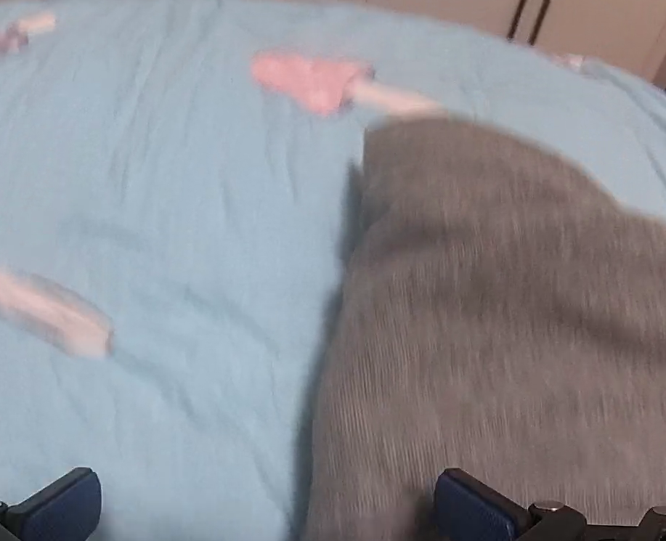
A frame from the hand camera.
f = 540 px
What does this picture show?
A blurry view of a light blue cloth surface with a folded grey-brown fabric item on the right, a few pinkish objects scattered around, and two dark gripper fingertips at the bottom edge.
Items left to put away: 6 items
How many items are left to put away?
6 items
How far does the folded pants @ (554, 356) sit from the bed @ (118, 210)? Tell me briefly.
Roughly 226 mm.
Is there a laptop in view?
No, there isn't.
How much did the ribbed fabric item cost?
The photo can't tell me that.
